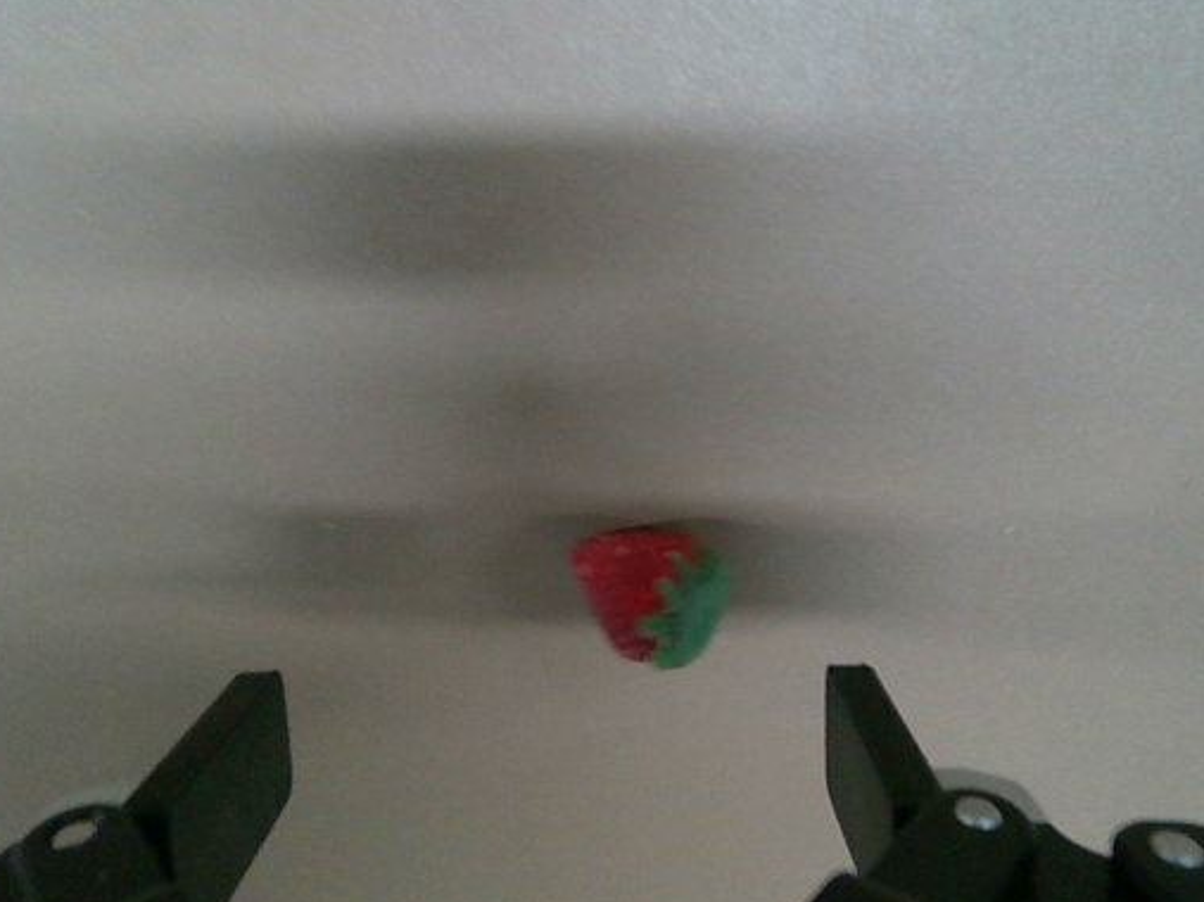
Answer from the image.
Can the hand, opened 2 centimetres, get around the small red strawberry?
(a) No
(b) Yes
a
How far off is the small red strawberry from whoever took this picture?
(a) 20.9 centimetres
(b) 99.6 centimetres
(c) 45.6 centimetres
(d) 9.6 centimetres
a
